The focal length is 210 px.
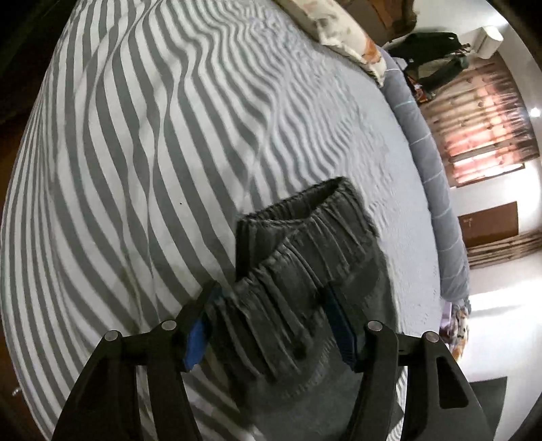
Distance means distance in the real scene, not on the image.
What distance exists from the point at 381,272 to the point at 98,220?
0.191 metres

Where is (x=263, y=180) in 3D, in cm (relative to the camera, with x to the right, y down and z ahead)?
(-0.5, -3.2, 13.7)

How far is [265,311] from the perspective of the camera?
9.9 centimetres

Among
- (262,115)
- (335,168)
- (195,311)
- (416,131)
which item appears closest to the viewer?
(195,311)

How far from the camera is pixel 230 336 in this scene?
0.302ft

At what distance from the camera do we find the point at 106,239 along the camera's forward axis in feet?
0.244

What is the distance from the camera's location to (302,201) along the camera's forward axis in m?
0.144

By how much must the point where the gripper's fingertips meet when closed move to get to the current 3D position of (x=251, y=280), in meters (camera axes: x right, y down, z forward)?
(-0.010, -0.009, -0.028)

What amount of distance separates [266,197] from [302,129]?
9.0 cm

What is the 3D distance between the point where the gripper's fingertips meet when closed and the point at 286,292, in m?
0.027

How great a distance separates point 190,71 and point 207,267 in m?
0.138

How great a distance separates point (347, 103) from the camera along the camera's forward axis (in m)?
0.282

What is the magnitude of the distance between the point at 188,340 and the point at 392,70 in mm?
1137

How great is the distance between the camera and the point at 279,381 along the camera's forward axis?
0.095 metres

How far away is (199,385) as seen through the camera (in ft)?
0.289

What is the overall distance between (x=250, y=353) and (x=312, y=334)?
0.038 meters

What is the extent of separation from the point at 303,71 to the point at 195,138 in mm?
205

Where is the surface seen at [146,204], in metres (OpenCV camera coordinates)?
(-0.062, -0.012, 0.089)

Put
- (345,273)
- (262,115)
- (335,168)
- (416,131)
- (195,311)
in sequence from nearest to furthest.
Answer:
(195,311), (345,273), (262,115), (335,168), (416,131)

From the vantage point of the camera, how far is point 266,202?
136 millimetres

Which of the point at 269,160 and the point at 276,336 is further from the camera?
the point at 269,160

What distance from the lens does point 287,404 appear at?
95 millimetres

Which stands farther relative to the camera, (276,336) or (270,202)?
(270,202)

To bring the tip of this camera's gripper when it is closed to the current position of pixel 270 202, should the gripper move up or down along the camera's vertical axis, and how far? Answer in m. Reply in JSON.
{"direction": "up", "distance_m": 0.052}

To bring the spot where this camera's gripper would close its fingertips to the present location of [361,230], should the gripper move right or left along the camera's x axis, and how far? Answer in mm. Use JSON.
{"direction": "right", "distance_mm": 65}

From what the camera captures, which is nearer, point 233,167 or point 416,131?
point 233,167

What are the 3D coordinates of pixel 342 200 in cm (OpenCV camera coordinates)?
(4.9, -1.9, 13.7)
